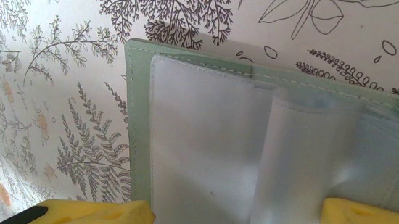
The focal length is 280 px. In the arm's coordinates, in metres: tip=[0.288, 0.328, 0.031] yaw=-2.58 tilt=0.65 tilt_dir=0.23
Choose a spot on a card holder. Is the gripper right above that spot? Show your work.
Card holder: pixel (138, 112)
Going straight down, the gripper lands at: (264, 188)
Offset right in the image ≈ -0.075 m
Offset up in the image ≈ 0.020 m
Image right, in the arm's axes = (cos(yaw), sin(yaw)) = (cos(-2.58), sin(-2.58)) = (-0.846, -0.533)
Image up, in the arm's axes = (-sin(yaw), cos(yaw)) = (0.533, -0.846)
Move = offset right * image right + offset up * image up = -0.075 * (-0.846, -0.533) + 0.020 * (0.533, -0.846) = (0.074, 0.023) m
Target = tip + move = (0.288, 0.328) + (0.074, 0.023) = (0.362, 0.351) m
Length of the move = sqrt(0.074^2 + 0.023^2) = 0.077 m
Lined up (within 0.02 m)? 0.077 >= 0.02, so no
